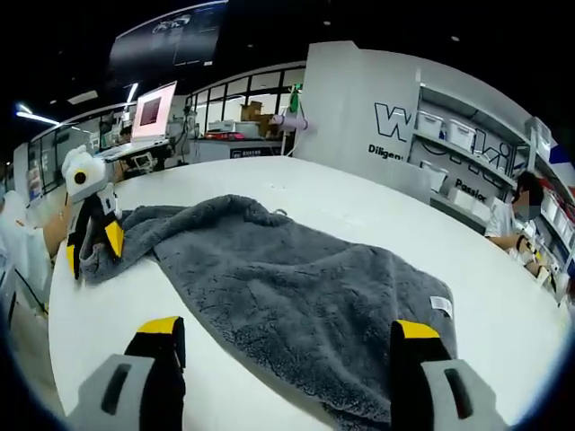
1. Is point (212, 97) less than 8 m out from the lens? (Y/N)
Y
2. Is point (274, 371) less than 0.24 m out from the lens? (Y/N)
Y
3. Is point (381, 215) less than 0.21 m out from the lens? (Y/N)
N
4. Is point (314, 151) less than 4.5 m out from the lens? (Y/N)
Y
